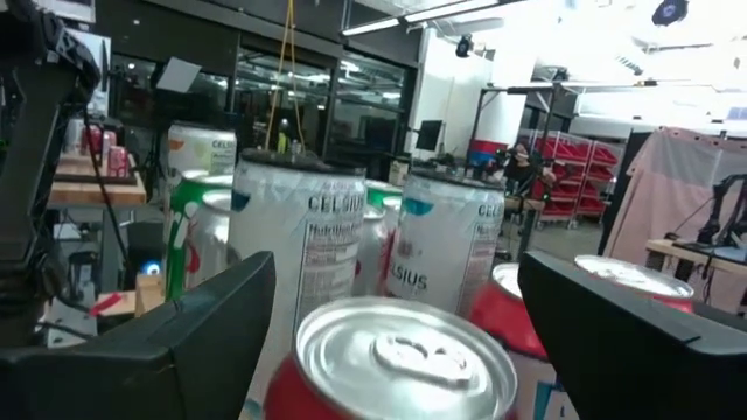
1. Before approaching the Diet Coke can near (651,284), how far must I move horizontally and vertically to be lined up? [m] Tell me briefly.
About 0.131 metres right and 0.047 metres down.
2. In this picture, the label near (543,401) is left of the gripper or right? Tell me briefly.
Right, I think.
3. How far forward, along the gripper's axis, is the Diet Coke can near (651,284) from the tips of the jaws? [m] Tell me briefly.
Still 0.068 metres.
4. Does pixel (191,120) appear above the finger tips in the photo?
Yes.
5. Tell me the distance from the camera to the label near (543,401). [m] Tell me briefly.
0.130 metres or so.
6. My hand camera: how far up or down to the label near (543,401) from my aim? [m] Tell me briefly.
Around 0.054 metres down, I think.
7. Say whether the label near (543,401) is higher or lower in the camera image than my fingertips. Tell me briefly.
In the camera image, the label near (543,401) appears lower than the fingertips.
